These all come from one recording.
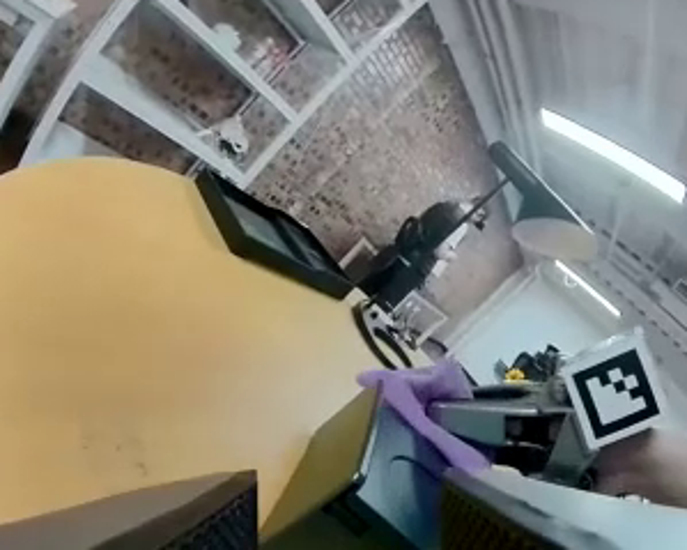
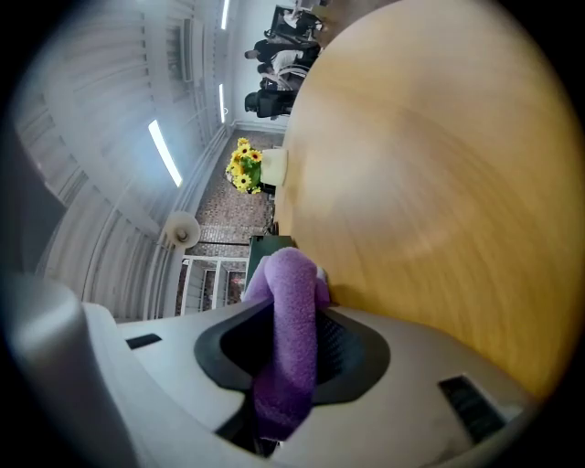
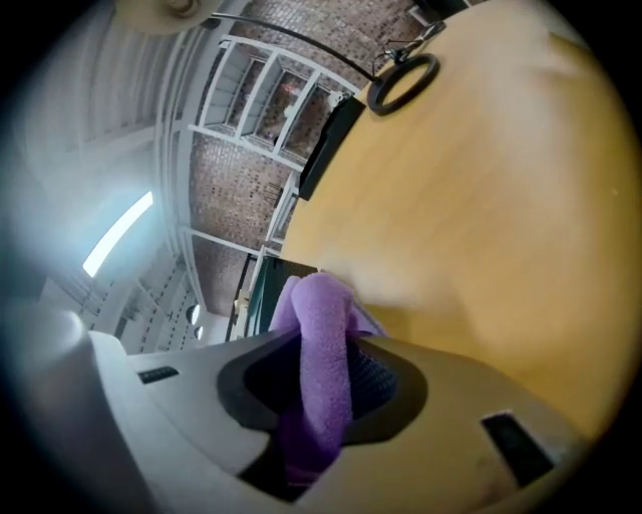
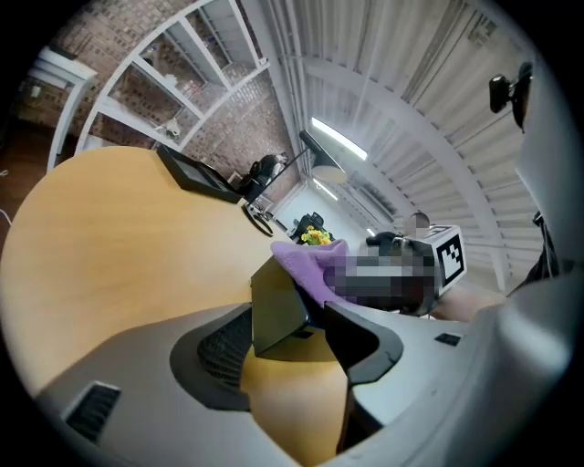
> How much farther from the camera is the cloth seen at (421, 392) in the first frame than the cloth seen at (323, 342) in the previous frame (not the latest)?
22.3 centimeters
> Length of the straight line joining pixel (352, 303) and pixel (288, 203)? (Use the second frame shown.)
29.8 centimeters
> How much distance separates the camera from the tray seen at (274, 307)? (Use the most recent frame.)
15.5 centimeters
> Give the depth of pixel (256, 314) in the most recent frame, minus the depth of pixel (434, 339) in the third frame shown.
9.9 centimeters
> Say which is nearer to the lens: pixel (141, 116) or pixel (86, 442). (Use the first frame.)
pixel (86, 442)
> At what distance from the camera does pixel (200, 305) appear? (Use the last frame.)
13.0 centimeters
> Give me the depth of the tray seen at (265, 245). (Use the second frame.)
24.5 centimeters
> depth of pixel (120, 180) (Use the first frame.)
39.2 centimeters
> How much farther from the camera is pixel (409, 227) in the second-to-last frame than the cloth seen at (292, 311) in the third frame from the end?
2.9 centimeters
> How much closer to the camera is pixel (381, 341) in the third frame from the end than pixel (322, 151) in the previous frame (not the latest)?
30.7 centimeters
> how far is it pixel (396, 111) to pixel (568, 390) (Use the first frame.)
300.1 centimeters
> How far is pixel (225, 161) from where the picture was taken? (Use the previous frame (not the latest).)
194.8 centimeters
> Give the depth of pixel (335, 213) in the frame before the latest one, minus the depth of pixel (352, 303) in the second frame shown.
15.3 centimeters
